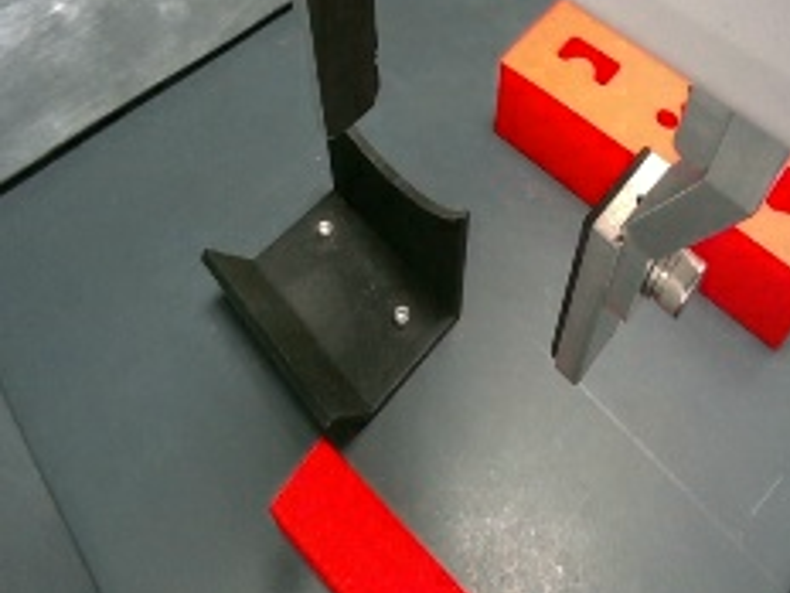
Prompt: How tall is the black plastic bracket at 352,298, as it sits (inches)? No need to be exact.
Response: It's 2 in tall.

